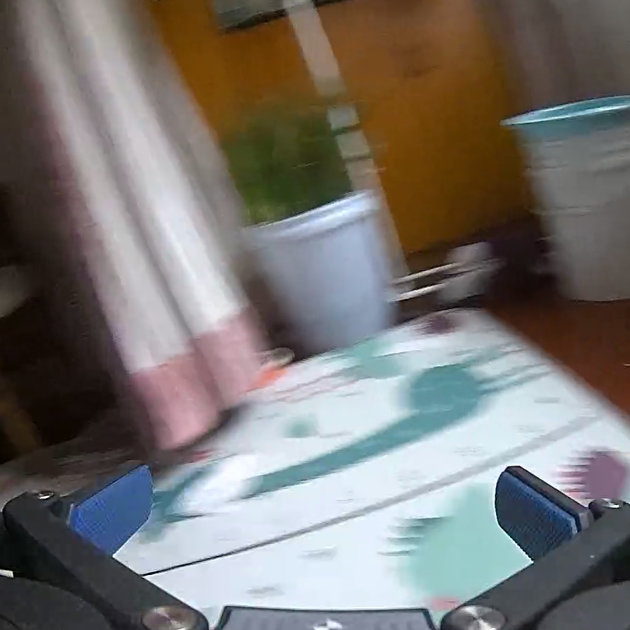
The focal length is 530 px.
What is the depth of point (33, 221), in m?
1.337
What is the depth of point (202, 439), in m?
1.074
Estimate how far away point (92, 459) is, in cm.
110.1
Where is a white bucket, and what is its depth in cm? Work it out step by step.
Position in the image: (324, 266)
Endpoints: (309, 211), (354, 343)
Span in pixels = sqrt((354 - 309)^2 + (343 - 211)^2) = 139 px
True span: about 33.9 cm
Depth = focal length * true span / span in pixels = 530 * 33.9 / 139 = 129.3 cm
